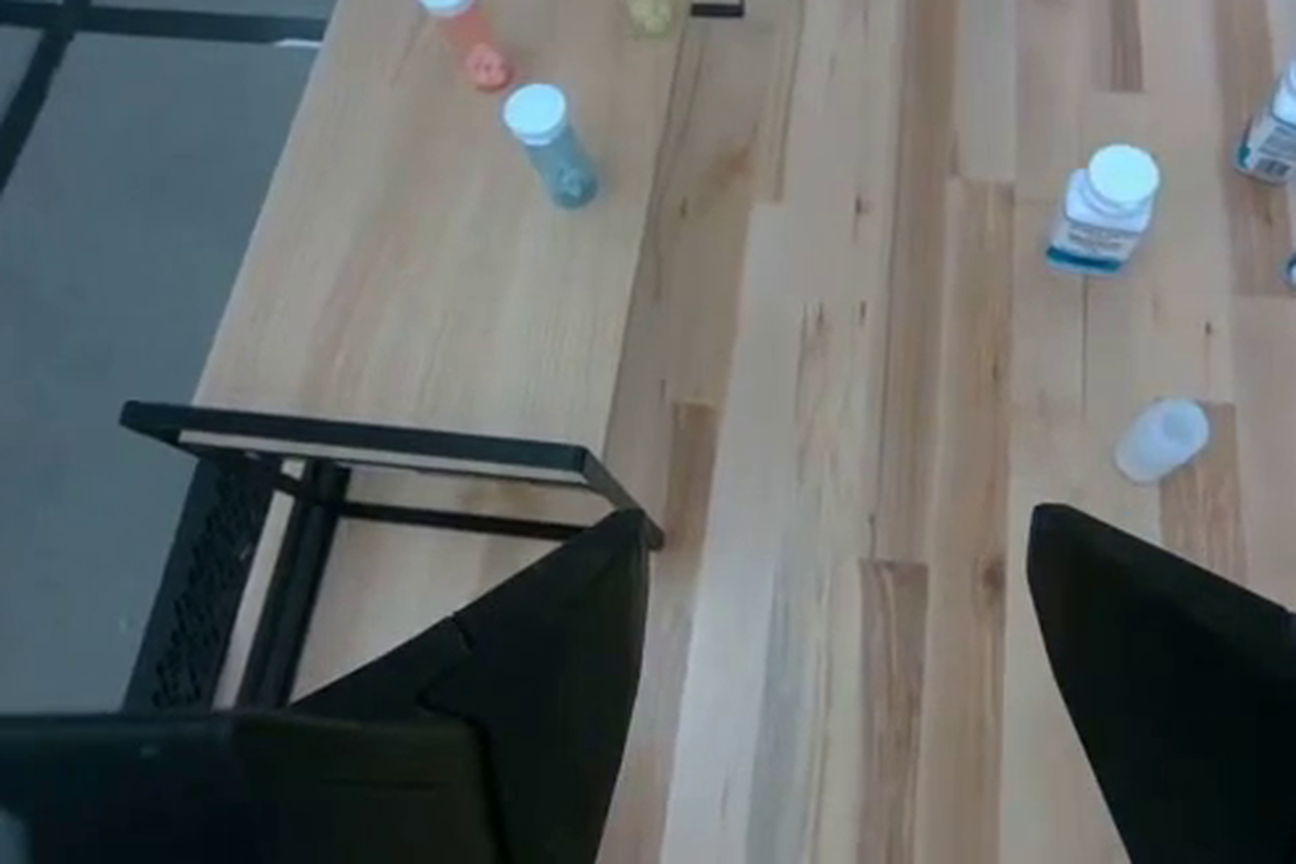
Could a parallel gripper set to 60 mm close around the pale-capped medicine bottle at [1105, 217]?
yep

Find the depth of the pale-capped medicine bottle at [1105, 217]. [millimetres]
486 mm

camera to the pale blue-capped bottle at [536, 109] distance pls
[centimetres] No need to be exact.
36 cm

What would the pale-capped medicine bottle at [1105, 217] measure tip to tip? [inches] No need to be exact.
3 in

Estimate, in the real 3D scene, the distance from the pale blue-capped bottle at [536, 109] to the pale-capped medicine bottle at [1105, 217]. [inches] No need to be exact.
13 in

